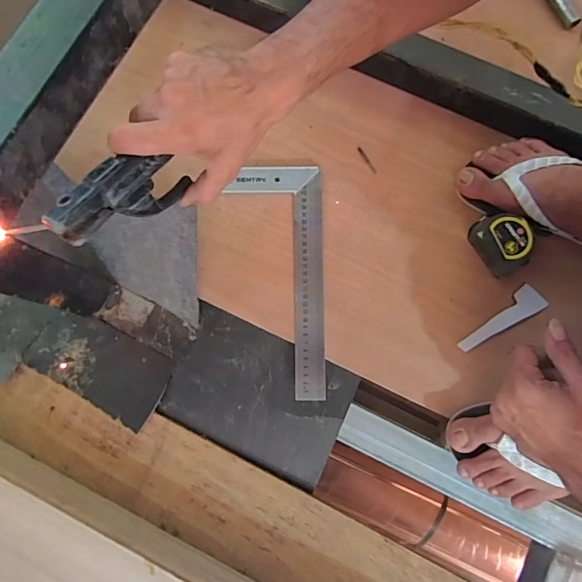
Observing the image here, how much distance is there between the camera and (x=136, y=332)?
21.79 inches

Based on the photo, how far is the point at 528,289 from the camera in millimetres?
540

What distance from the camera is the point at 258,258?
55.6 centimetres

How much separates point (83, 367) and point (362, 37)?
48.2 cm

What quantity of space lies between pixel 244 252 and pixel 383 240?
0.609ft

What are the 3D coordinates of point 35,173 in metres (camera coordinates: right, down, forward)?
(-0.212, -0.098, 0.348)

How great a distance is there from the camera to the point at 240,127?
0.356 meters

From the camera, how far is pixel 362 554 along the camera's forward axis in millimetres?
497

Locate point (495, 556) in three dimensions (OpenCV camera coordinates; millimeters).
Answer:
(475, 617, 971)

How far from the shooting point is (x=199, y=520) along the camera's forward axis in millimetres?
503

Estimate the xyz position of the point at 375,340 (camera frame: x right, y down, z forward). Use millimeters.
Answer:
(108, 62, 531)

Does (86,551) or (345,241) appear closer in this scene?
(86,551)

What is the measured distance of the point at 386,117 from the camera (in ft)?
1.949

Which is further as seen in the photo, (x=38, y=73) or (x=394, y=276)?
(x=394, y=276)

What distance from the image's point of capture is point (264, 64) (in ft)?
1.125

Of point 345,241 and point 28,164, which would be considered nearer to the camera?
point 28,164

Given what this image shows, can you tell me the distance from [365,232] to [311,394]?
224 millimetres

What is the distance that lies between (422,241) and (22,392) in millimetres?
554

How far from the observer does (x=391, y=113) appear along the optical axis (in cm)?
59.4

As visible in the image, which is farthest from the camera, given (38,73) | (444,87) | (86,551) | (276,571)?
(444,87)

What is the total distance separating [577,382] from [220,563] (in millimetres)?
430

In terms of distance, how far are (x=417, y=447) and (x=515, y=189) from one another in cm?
34.6

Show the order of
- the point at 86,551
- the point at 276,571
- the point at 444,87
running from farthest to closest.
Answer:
the point at 444,87
the point at 276,571
the point at 86,551
